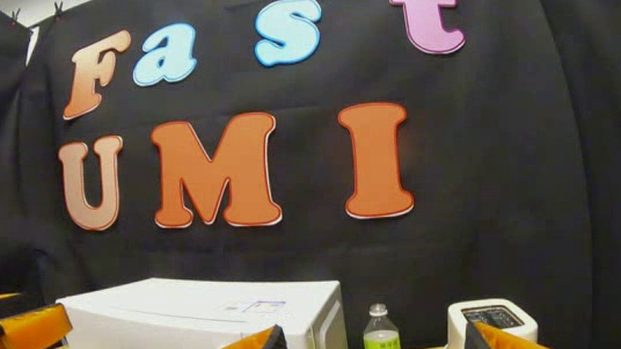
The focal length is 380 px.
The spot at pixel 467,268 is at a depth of 77.8 cm.
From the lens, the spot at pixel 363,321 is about 80.4 cm away.
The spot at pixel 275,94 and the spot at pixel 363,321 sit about 66.2 cm from each other.
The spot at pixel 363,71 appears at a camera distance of 87.3 cm.
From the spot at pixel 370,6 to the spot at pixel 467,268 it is 81.0 cm.
